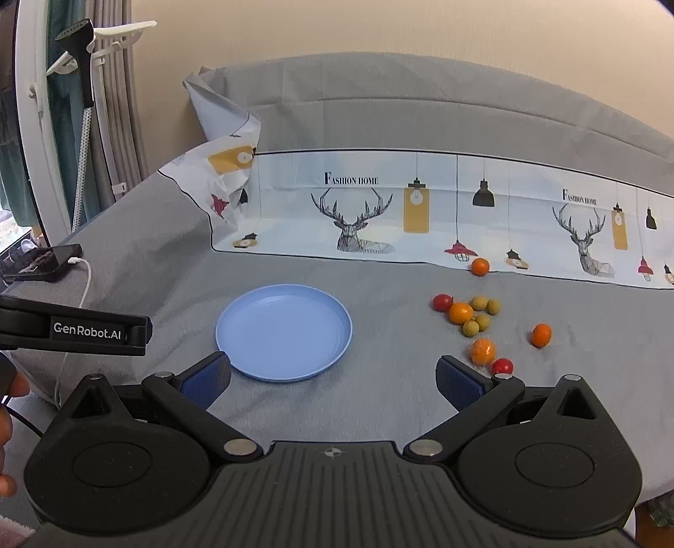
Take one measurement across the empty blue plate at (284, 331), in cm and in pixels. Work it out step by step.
Physical size ~ 19.7 cm
Opposite edges: (215, 333), (352, 333)
Apparent size = 352 - 215 = 137 px
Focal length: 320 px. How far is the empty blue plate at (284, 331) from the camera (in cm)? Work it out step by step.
Depth = focal length * physical size / apparent size = 320 * 19.7 / 137 = 46.0 cm
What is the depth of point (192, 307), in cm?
49.7
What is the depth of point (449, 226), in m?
0.70
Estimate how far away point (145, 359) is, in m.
0.39
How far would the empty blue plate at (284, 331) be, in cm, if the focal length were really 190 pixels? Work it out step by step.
Depth = focal length * physical size / apparent size = 190 * 19.7 / 137 = 27.3 cm
